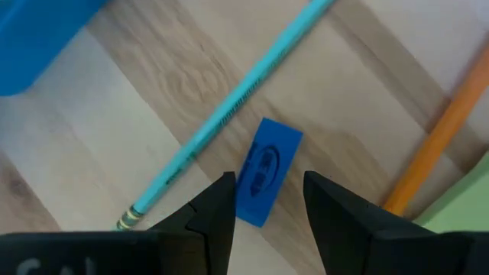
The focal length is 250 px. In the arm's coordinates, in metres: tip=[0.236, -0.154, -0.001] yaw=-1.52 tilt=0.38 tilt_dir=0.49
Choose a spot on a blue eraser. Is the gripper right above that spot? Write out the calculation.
Blue eraser: at (266, 169)
Spot straight below the gripper: (270, 180)
Error right in the image ≈ -0.002 m
Error up in the image ≈ 0.004 m
Image right, in the arm's axes = (cos(yaw), sin(yaw)) = (cos(-1.52), sin(-1.52)) = (0.051, -0.999)
Image up, in the arm's axes = (-sin(yaw), cos(yaw)) = (0.999, 0.051)
Move = error right × image right + error up × image up = -0.002 × (0.051, -0.999) + 0.004 × (0.999, 0.051) = (0.004, 0.002) m
Target = tip + move = (0.236, -0.154) + (0.004, 0.002) = (0.240, -0.152) m
Distance to move = √(0.004² + 0.002²) = 0.004 m
Lined up (within 0.02 m)? 0.004 < 0.02, so yes
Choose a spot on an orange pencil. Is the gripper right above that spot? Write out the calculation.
Orange pencil: at (438, 137)
Spot straight below the gripper: (270, 180)
Error right in the image ≈ 0.072 m
Error up in the image ≈ 0.019 m
Image right, in the arm's axes = (cos(yaw), sin(yaw)) = (cos(-1.52), sin(-1.52)) = (0.051, -0.999)
Image up, in the arm's axes = (-sin(yaw), cos(yaw)) = (0.999, 0.051)
Move = error right × image right + error up × image up = 0.072 × (0.051, -0.999) + 0.019 × (0.999, 0.051) = (0.023, -0.071) m
Target = tip + move = (0.236, -0.154) + (0.023, -0.071) = (0.259, -0.225) m
Distance to move = √(0.023² + (-0.071)²) = 0.075 m
Lined up (within 0.02 m)? 0.075 ≥ 0.02, so no
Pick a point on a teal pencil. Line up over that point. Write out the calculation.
Teal pencil: at (228, 114)
Spot straight below the gripper: (270, 180)
Error right in the image ≈ -0.020 m
Error up in the image ≈ 0.031 m
Image right, in the arm's axes = (cos(yaw), sin(yaw)) = (cos(-1.52), sin(-1.52)) = (0.051, -0.999)
Image up, in the arm's axes = (-sin(yaw), cos(yaw)) = (0.999, 0.051)
Move = error right × image right + error up × image up = -0.020 × (0.051, -0.999) + 0.031 × (0.999, 0.051) = (0.030, 0.022) m
Target = tip + move = (0.236, -0.154) + (0.030, 0.022) = (0.266, -0.132) m
Distance to move = √(0.030² + 0.022²) = 0.037 m
Lined up before the move (within 0.02 m)? 0.037 ≥ 0.02, so no
